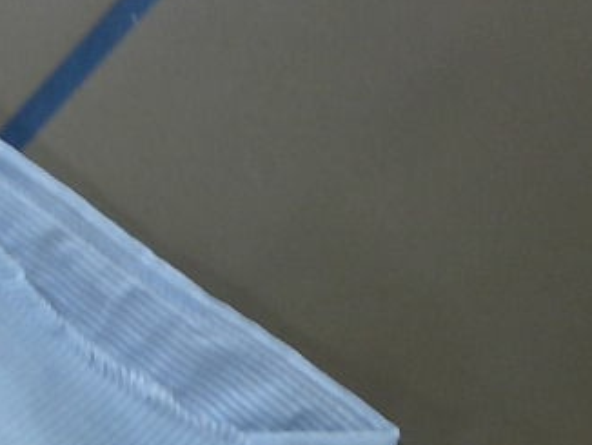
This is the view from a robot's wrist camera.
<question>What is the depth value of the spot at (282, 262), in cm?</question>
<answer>23.9 cm.</answer>
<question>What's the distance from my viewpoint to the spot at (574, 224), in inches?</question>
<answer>9.3 in.</answer>
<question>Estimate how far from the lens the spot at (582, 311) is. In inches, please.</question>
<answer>9.2 in.</answer>
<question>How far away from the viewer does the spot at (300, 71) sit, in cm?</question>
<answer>24.6 cm.</answer>
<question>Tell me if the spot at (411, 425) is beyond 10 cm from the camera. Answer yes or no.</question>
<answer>Yes.</answer>
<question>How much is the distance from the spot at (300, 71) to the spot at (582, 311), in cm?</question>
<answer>10.1 cm.</answer>
